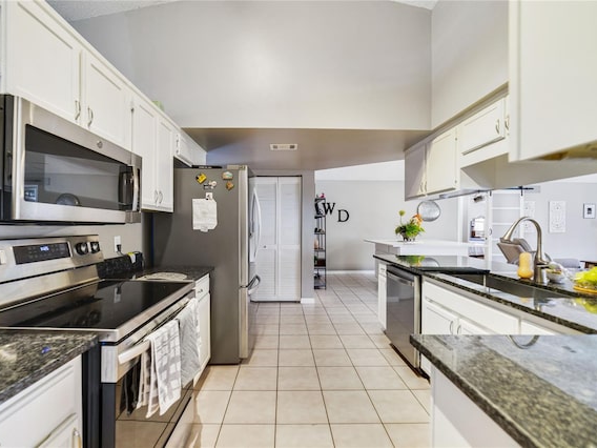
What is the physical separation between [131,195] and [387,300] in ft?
8.18

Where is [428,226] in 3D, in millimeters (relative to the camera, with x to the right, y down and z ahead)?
(3343, 67, 7795)

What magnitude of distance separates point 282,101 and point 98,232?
1792 mm

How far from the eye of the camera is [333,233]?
7798mm

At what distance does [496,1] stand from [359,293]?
4404 millimetres

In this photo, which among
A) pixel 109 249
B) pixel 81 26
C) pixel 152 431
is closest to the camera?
pixel 152 431

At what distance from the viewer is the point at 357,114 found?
8.84ft

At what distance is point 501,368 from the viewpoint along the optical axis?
2.31 ft

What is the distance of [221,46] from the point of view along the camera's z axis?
2.62 m

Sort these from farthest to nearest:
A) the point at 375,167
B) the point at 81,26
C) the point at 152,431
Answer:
the point at 375,167 > the point at 81,26 > the point at 152,431

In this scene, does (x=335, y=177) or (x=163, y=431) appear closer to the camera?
(x=163, y=431)

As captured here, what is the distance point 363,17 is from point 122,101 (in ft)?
7.10

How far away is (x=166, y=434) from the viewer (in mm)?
1361

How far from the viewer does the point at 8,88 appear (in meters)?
1.03

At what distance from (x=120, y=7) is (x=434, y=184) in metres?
3.14

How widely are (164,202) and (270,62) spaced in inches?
59.9

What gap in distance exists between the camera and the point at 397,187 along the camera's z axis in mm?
7857

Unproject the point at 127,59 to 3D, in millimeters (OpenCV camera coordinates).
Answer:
(-1471, -1416, 2549)

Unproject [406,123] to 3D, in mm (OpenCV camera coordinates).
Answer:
(975, -909, 2736)

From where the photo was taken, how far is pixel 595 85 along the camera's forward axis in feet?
1.52

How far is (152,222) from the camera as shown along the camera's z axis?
260 cm

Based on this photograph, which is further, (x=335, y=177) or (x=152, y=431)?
(x=335, y=177)

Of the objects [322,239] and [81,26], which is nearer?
[81,26]
